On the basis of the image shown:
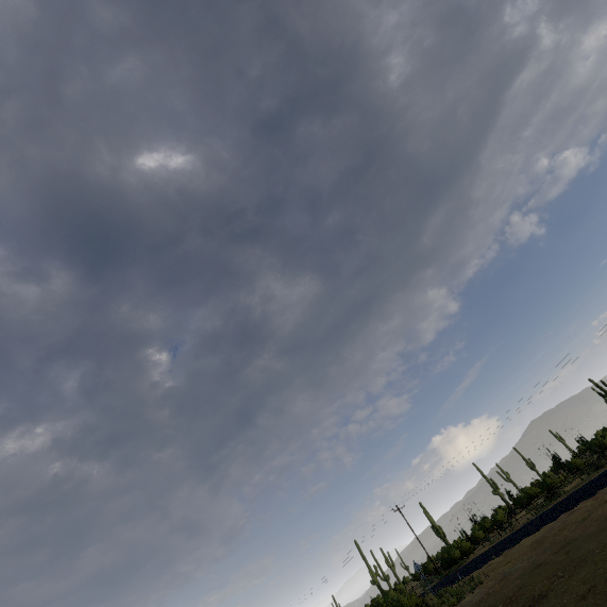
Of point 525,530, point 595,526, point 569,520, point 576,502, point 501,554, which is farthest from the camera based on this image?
point 525,530

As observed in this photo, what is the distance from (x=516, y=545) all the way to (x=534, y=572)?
10054 millimetres

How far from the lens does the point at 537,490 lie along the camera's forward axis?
44405mm

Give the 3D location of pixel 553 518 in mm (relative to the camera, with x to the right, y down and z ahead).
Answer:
(16497, 14263, 22549)

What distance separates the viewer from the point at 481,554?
3232 cm

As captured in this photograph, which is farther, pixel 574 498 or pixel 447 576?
pixel 447 576

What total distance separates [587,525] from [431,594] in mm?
13241

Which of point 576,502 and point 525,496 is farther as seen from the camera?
point 525,496

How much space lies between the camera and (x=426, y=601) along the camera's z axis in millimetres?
23088

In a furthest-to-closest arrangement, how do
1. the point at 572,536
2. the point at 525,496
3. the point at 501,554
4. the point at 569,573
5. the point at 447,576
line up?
1. the point at 525,496
2. the point at 447,576
3. the point at 501,554
4. the point at 572,536
5. the point at 569,573

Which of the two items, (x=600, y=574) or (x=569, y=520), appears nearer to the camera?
(x=600, y=574)

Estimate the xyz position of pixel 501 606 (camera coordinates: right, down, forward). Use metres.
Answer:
(8.38, 12.90, 14.38)

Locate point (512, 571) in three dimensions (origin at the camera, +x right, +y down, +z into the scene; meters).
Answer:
(11.02, 14.18, 17.90)

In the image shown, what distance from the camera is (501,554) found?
23718 millimetres

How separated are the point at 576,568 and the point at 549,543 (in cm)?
714

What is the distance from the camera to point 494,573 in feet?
66.3

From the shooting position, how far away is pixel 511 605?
13.4 meters

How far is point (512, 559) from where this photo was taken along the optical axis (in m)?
20.2

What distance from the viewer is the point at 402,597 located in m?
23.2

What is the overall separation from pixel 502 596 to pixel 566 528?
18.9 feet

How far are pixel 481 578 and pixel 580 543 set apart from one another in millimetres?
9791

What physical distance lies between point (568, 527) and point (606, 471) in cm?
1148

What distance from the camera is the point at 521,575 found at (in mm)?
16268
